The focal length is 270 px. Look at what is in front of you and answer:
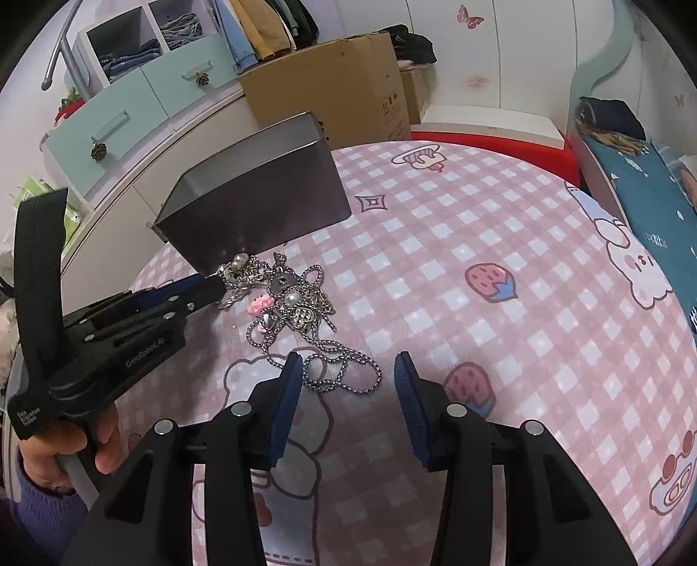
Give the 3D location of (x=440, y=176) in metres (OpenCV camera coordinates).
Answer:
(0.077, -0.099, 0.206)

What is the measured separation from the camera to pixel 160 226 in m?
0.162

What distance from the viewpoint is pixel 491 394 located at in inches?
4.23

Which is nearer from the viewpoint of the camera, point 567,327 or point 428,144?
point 567,327

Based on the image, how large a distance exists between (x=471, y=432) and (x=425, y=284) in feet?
0.322

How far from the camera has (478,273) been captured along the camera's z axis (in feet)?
0.477

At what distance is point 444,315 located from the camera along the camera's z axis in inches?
5.40

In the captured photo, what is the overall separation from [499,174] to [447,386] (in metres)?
0.183

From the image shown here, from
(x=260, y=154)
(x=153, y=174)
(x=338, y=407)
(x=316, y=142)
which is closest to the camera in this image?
(x=338, y=407)

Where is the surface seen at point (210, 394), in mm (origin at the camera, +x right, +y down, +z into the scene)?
(-89, 66, 146)

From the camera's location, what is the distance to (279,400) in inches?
3.38

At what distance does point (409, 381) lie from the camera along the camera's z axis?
0.316 ft

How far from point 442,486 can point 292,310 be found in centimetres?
12.6

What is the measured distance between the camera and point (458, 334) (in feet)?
0.423

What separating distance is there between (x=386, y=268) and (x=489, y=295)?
6.5cm

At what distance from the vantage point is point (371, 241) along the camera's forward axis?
0.596ft

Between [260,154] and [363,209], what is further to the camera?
[260,154]
